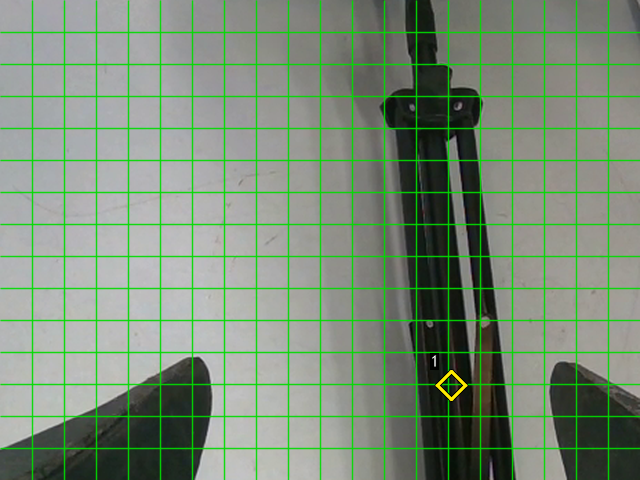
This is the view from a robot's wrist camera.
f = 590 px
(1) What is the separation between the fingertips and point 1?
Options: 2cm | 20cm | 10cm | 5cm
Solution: 20cm
